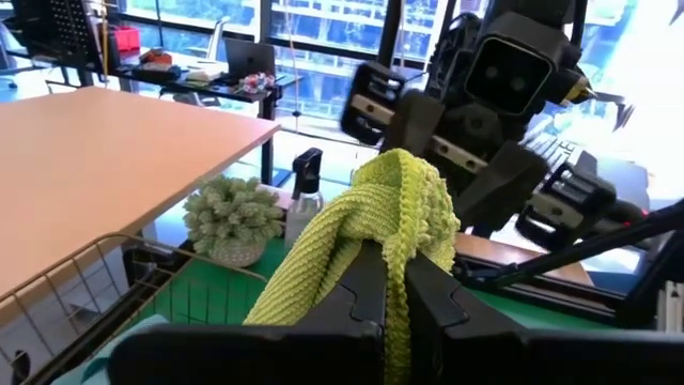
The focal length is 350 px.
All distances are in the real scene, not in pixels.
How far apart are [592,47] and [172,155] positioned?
128.84 inches

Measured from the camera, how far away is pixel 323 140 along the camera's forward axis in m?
3.022

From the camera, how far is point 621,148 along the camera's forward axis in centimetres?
278.8

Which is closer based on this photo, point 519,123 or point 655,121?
point 519,123

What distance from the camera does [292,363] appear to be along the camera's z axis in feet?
0.116

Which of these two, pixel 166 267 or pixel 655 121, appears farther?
pixel 655 121

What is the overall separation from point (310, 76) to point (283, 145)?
83.2 cm

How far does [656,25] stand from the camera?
2527 millimetres

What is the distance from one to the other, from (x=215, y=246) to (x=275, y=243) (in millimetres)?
134

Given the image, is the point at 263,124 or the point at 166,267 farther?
the point at 263,124

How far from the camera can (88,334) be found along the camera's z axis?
0.413 meters

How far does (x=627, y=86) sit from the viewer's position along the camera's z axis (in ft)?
8.956

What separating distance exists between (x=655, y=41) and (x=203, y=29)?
147.13 inches

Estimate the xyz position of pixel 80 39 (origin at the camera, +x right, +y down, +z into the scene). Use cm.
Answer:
(-138.9, -82.3, 179.6)

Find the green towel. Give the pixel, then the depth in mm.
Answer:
(404,251), 88 mm

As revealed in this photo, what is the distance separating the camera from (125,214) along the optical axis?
61.4 cm

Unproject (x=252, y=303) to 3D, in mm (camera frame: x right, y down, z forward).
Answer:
(-134, 156, 501)

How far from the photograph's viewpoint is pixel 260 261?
0.576 metres
